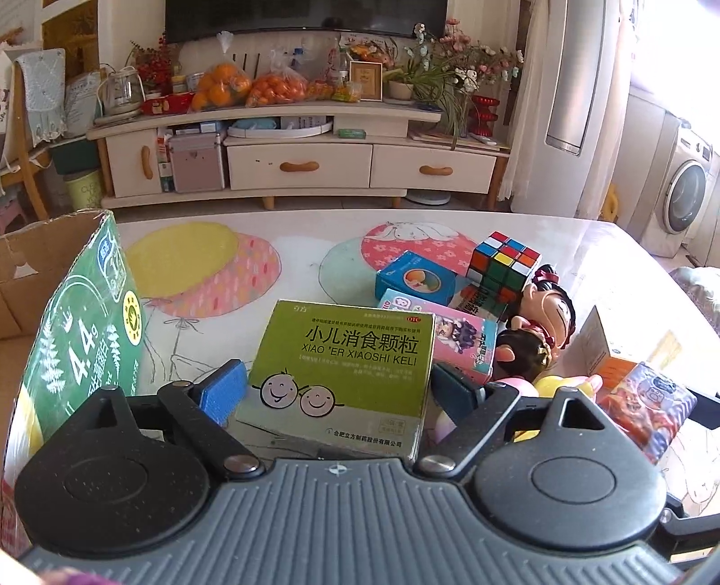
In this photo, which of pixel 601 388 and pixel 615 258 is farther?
pixel 615 258

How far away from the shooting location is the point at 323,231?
0.35m

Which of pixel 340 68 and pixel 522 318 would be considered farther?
pixel 340 68

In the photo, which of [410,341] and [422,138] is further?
[422,138]

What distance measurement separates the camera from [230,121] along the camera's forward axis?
1113mm

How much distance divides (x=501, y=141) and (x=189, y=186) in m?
1.34

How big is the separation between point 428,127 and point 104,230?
126.0cm

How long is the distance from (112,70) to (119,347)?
1558mm

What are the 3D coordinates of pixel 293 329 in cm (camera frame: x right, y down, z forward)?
(-2.1, 1.9, 14.6)

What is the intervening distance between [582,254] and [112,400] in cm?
47.6

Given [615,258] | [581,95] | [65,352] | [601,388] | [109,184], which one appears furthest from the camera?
[109,184]

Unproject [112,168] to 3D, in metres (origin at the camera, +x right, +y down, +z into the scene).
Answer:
(-0.928, -0.469, 1.059)

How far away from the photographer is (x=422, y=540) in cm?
4.4

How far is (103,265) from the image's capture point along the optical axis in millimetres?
155

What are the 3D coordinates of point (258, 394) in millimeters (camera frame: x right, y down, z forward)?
(-36, 46, 134)

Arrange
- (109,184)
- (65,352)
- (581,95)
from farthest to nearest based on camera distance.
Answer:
1. (109,184)
2. (581,95)
3. (65,352)

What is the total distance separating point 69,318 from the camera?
10.9 centimetres

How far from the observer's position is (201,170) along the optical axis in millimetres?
1103

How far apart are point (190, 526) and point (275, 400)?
0.09 m

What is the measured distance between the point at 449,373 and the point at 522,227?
353mm

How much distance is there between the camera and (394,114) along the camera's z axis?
1.09 m

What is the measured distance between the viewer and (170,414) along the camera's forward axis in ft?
0.26

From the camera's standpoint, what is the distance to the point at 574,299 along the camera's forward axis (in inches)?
11.23
